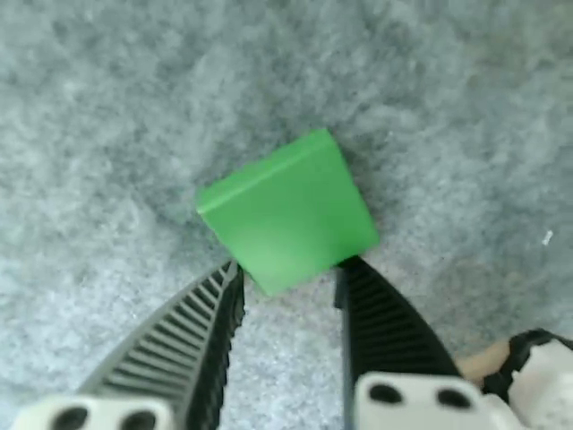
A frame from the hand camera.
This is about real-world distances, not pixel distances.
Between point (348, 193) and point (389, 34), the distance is 0.037 m.
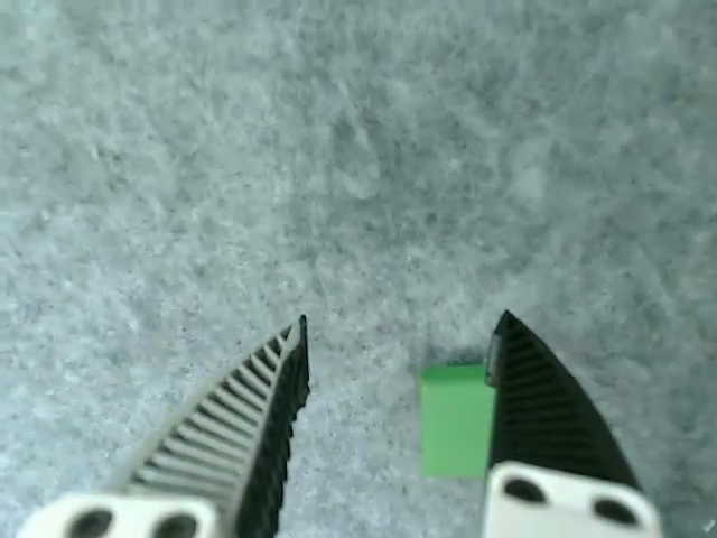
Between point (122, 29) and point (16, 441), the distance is 0.138 m.
